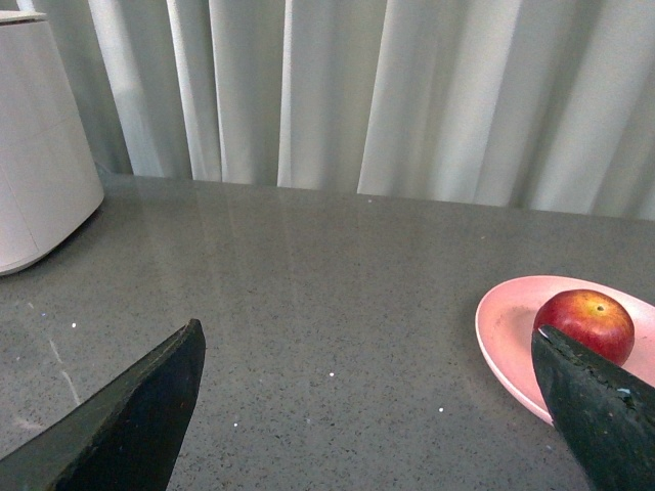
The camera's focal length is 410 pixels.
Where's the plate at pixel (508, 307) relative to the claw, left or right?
Right, no doubt.
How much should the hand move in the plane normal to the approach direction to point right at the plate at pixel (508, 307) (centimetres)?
Shift 19.7 cm to the right and 21.6 cm down.
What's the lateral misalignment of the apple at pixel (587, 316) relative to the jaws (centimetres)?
Just about 22.3 cm to the right.
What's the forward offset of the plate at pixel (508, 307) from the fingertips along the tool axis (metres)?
Roughly 0.290 m.
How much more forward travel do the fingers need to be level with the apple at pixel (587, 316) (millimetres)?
I'd say 204 mm.
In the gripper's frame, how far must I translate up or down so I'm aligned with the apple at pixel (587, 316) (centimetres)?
The up/down move of the end effector in its own frame that lines it up with the apple at pixel (587, 316) is 16.0 cm down.
